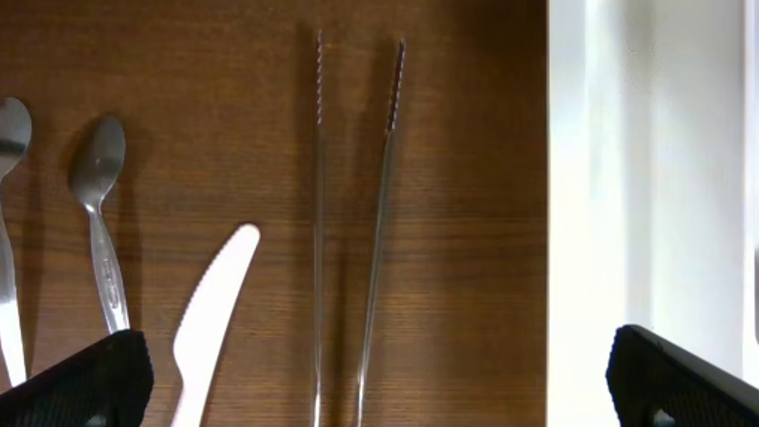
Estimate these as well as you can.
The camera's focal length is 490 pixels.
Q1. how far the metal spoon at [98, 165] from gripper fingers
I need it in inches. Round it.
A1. Estimated at 8 in.

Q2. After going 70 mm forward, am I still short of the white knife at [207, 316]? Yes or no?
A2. Yes

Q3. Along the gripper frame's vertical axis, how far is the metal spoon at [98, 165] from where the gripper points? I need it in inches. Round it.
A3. For the arm to point straight at the metal spoon at [98, 165], its up/down shift in the gripper's own frame is 1 in down.

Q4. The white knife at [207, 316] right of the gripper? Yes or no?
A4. No

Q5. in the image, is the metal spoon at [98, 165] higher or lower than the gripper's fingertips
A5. In the image, the metal spoon at [98, 165] appears higher than the gripper's fingertips.

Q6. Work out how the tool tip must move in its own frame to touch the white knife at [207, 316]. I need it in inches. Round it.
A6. It's 3 in to the left, 4 in down and 4 in forward.

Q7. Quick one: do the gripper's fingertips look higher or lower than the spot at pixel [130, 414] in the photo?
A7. In the photo, the gripper's fingertips appear higher than the spot at pixel [130, 414].

